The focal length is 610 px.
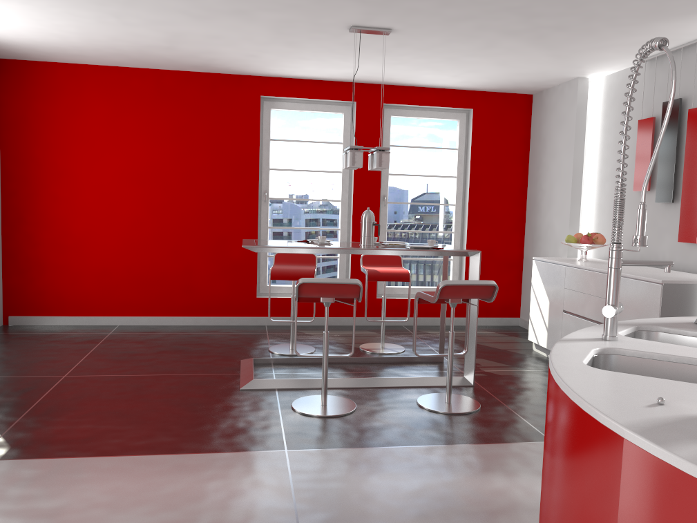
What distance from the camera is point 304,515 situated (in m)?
2.54

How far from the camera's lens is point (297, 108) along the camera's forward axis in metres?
6.50

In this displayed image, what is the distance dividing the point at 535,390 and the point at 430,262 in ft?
8.68

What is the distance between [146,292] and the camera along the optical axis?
20.7 feet

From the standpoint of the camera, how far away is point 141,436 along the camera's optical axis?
10.9 feet

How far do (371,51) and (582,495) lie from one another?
449cm

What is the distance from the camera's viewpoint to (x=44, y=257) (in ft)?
20.1

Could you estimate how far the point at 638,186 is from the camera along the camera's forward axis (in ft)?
17.0

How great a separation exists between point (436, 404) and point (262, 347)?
202 centimetres

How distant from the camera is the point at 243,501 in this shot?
2.65m

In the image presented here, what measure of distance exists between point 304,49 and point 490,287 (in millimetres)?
2681

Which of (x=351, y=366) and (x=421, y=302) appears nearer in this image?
(x=421, y=302)

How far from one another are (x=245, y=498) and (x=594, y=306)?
124 inches

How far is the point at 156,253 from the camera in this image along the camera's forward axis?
6.30 m

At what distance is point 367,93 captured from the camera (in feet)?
21.3

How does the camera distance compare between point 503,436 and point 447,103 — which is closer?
point 503,436

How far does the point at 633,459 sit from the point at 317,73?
552 centimetres

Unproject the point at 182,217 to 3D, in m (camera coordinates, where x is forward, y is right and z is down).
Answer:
(6.30, -1.71, -0.45)

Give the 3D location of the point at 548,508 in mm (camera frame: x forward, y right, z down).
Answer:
(1558, 508, 627)

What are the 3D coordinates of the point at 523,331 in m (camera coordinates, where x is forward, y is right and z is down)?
(6.65, 1.90, 0.76)

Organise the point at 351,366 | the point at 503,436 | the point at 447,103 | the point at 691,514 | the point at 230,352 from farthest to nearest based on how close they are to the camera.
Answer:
the point at 447,103 → the point at 230,352 → the point at 351,366 → the point at 503,436 → the point at 691,514

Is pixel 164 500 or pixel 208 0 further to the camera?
pixel 208 0

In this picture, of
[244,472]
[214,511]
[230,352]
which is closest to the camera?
[214,511]
